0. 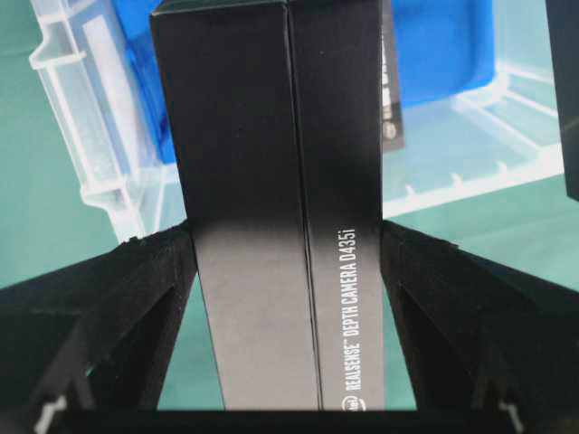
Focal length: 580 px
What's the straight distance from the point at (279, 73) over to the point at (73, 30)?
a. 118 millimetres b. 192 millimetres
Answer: b. 192 millimetres
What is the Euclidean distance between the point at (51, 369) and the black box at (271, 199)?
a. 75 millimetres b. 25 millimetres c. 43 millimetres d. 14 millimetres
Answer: a. 75 millimetres
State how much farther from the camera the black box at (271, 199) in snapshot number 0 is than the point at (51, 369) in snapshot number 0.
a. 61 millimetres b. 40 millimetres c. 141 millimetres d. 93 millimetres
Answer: a. 61 millimetres
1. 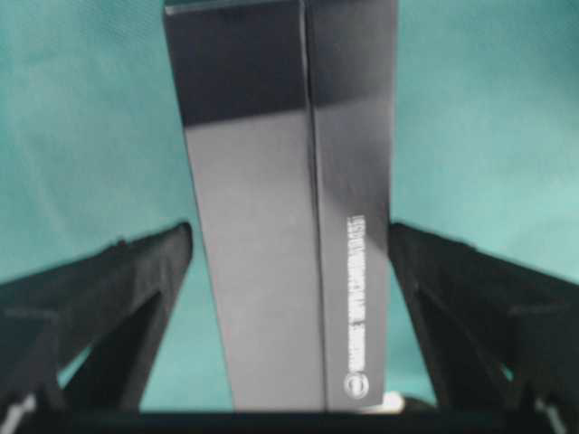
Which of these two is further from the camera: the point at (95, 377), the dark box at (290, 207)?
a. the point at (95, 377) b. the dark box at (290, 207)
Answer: b. the dark box at (290, 207)
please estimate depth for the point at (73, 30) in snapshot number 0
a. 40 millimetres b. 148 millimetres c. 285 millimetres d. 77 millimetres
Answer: c. 285 millimetres
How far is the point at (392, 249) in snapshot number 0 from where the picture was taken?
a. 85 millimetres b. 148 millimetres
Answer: b. 148 millimetres
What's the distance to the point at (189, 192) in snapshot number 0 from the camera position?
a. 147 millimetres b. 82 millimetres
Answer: a. 147 millimetres
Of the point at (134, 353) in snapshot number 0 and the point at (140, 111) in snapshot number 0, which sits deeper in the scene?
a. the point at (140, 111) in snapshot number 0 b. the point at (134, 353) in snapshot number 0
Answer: a. the point at (140, 111) in snapshot number 0
